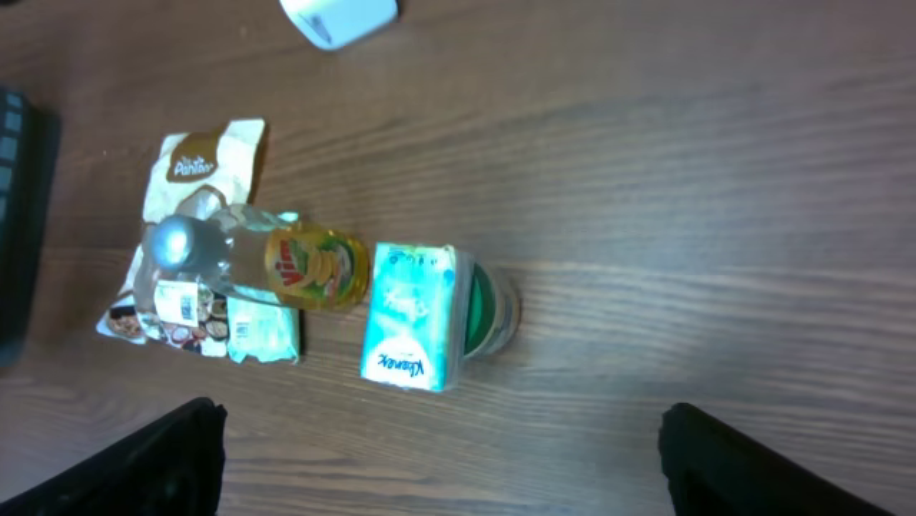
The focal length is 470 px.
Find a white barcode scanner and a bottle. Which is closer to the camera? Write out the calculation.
White barcode scanner: at (338, 27), depth ~ 41.0 cm
Bottle: at (268, 260), depth ~ 28.6 cm
Comparison: 28.6 < 41.0
Closer to the camera: bottle
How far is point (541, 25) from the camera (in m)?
0.357
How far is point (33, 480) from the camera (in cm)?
52.2
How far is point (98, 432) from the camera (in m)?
0.491
